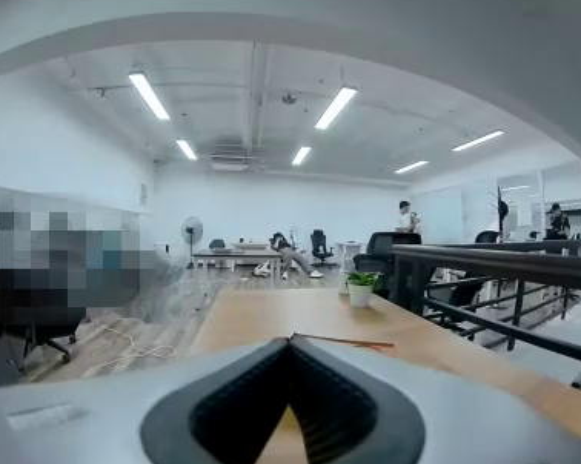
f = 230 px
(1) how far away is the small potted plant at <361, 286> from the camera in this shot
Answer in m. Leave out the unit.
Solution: 0.96
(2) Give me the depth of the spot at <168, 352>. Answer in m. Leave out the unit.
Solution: 1.85
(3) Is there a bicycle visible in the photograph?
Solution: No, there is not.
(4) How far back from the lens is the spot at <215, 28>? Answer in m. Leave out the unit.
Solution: 0.98
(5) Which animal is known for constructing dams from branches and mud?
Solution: The beaver is known for constructing dams from branches and mud.
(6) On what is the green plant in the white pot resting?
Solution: The potted plant is resting on the light wooden tabletop.
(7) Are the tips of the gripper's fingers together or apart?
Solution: The tips of the gripper's fingers are together, so it appears closed.
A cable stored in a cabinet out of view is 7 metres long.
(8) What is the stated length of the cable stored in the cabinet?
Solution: 7 metres
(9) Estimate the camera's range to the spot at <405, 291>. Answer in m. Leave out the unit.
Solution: 1.14
